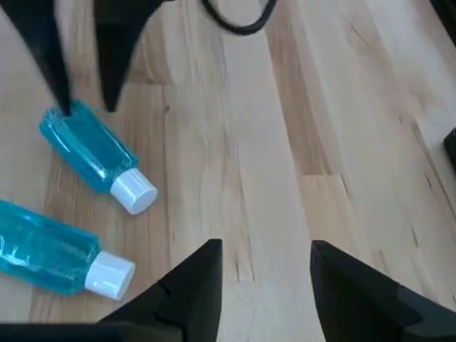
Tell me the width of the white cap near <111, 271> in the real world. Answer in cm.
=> 2.2 cm.
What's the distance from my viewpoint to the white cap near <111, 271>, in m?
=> 0.188 m.
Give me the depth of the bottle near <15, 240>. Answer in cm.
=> 18.7 cm.
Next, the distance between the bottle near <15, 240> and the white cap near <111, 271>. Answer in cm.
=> 5.4 cm.
